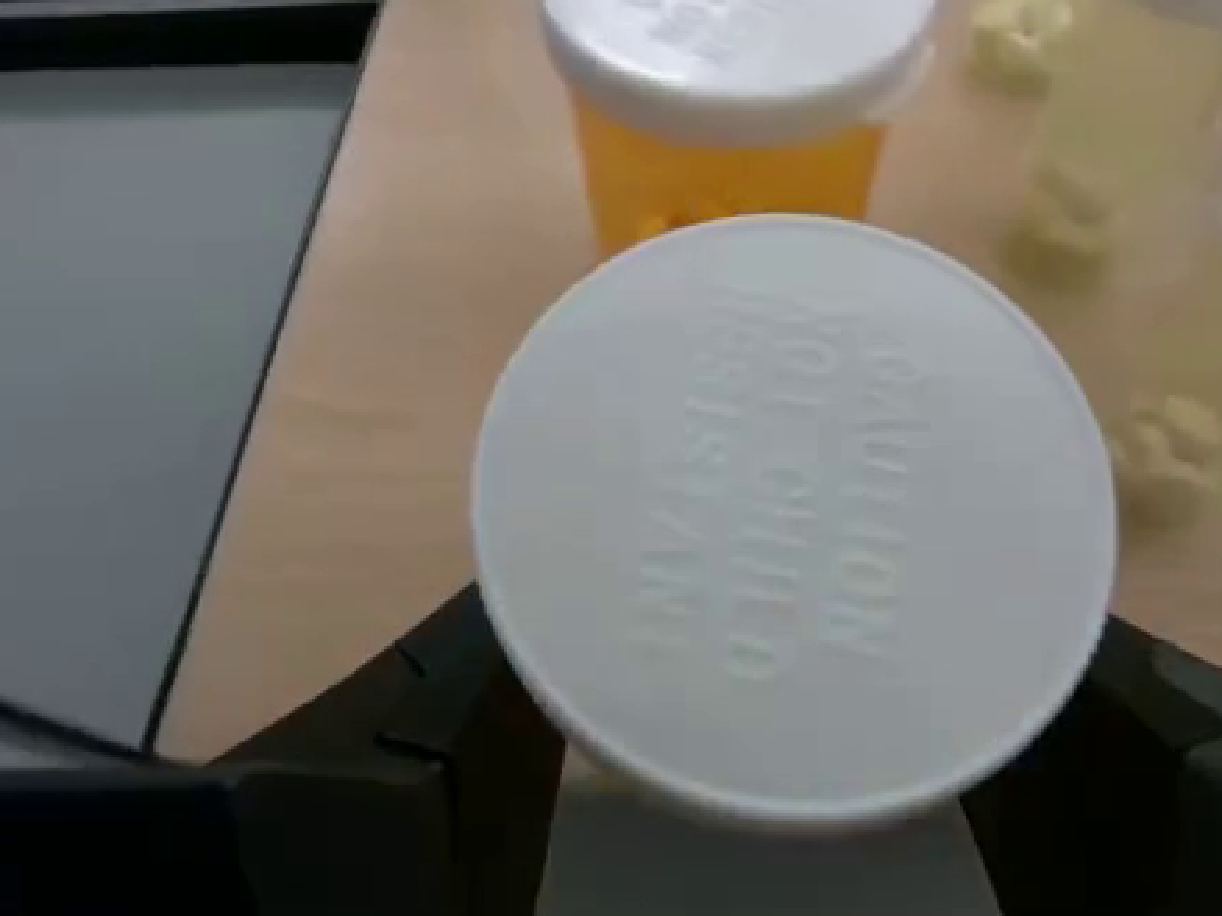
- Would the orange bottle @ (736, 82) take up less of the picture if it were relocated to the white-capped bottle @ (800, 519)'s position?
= no
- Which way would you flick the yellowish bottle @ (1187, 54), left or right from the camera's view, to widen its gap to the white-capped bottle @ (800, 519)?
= right
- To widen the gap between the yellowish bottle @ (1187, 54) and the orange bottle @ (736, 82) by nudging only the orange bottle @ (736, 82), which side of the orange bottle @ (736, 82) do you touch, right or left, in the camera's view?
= right
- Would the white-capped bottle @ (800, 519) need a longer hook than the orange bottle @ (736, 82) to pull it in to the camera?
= no
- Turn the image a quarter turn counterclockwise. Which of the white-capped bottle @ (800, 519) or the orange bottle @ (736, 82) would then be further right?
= the white-capped bottle
